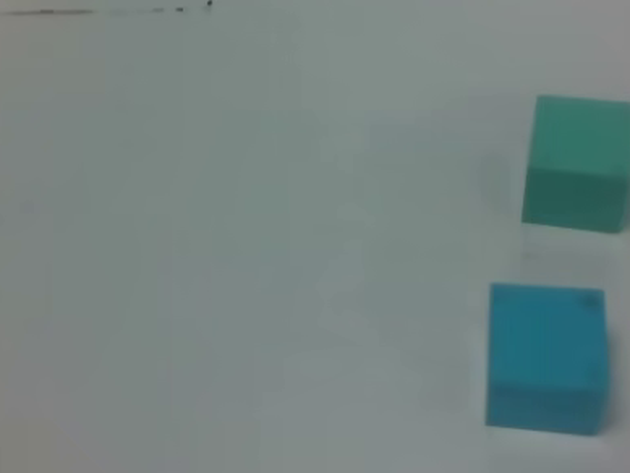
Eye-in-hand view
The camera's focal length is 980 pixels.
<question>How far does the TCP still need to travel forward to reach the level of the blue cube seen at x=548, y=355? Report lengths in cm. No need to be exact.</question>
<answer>20 cm</answer>
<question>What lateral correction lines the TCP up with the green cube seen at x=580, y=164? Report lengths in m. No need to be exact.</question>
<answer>0.13 m right</answer>
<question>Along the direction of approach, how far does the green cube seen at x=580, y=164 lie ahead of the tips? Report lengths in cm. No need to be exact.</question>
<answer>26 cm</answer>
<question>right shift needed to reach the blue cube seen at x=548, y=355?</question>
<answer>yes</answer>
